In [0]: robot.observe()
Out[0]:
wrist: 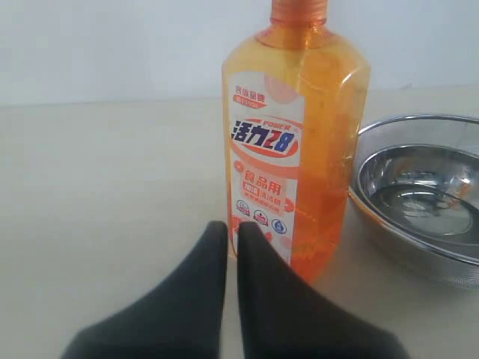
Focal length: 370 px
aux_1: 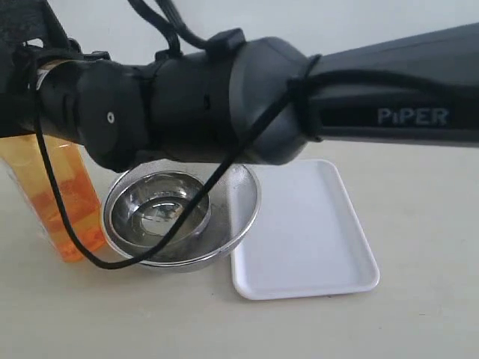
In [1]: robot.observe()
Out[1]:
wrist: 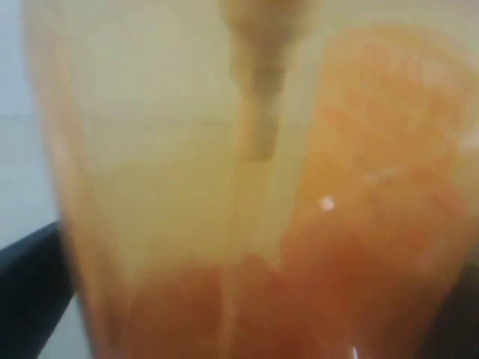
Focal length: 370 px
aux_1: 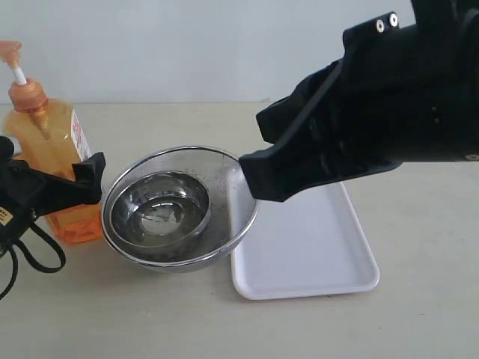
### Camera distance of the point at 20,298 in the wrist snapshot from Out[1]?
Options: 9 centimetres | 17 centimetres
9 centimetres

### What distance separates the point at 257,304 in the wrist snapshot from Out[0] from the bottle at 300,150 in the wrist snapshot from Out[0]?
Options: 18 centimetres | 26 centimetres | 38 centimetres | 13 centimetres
18 centimetres

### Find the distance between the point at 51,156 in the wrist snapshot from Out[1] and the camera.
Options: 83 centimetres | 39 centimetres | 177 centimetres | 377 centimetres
39 centimetres

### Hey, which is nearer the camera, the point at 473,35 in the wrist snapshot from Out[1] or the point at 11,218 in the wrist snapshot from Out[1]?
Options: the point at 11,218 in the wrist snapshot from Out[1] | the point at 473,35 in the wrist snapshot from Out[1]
the point at 11,218 in the wrist snapshot from Out[1]

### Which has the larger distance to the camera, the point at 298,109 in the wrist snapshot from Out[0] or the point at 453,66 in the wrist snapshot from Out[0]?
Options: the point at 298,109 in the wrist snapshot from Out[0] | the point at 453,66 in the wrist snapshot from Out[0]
the point at 453,66 in the wrist snapshot from Out[0]

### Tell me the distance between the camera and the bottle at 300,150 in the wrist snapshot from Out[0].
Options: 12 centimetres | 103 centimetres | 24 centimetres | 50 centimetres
24 centimetres

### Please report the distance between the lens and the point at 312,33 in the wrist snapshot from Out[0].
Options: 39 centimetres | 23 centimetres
23 centimetres

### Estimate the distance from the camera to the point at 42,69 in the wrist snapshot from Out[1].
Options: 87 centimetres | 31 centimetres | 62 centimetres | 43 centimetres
43 centimetres

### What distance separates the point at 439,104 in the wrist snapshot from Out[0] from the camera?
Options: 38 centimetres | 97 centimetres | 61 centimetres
61 centimetres

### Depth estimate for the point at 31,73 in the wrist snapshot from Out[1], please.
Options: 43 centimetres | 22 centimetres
43 centimetres

